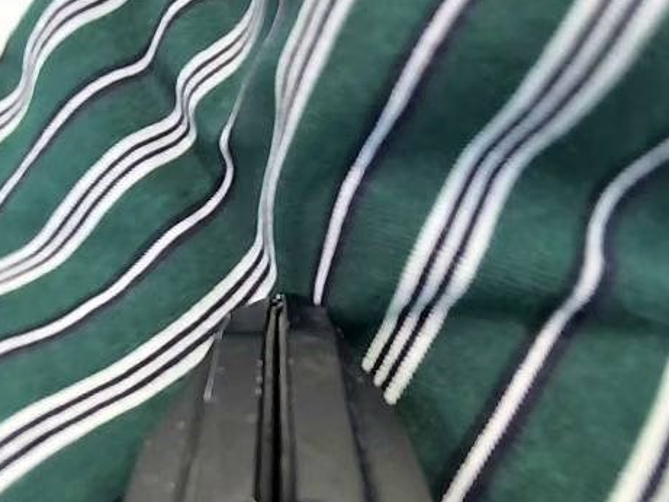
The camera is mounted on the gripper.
(1) What's the distance from my viewpoint to pixel (437, 338) in mm? Return JSON.
Solution: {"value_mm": 86}
(2) What's the distance from my viewpoint to pixel (111, 343) in mm? Return JSON.
Solution: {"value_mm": 96}
(3) What's the distance from my viewpoint to pixel (186, 70) in mm? Return JSON.
Solution: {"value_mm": 129}
(4) What's the distance from my viewpoint to pixel (507, 398) in mm? Return JSON.
Solution: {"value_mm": 79}
(5) What's the distance from my viewpoint to pixel (512, 45) in mm? Return JSON.
Solution: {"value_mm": 75}
